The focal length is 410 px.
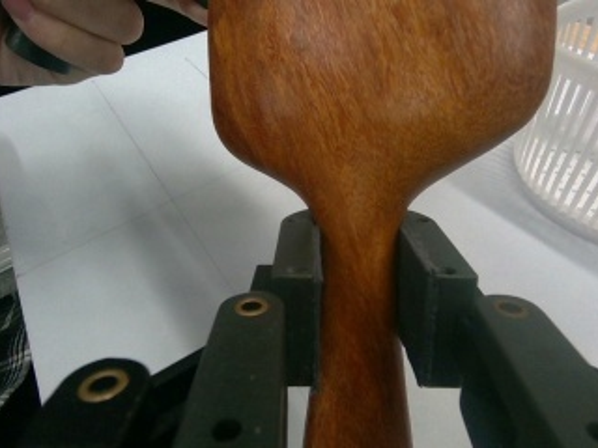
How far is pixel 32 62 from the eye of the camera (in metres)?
0.167

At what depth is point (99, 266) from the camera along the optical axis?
26.3 cm

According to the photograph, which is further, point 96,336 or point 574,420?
point 96,336

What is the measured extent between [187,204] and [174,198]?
0.51 inches

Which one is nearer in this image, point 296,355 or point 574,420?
point 574,420

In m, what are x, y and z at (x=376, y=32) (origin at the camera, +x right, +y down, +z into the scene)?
(0.016, -0.039, 0.081)

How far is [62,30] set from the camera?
0.159 meters

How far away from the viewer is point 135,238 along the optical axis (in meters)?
0.275

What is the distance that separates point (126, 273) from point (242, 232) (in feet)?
0.247

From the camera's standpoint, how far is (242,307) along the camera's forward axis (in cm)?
7.0

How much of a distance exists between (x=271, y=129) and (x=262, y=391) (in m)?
0.054

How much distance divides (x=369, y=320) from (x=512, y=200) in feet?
0.722

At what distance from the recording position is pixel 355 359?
0.271 ft

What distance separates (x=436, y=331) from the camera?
0.074m

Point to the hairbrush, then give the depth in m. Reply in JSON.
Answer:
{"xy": [380, 96], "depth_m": 0.083}

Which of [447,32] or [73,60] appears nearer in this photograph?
[447,32]

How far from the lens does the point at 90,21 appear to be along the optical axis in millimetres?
159

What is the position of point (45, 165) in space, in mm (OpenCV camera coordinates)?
(-206, -48, 339)
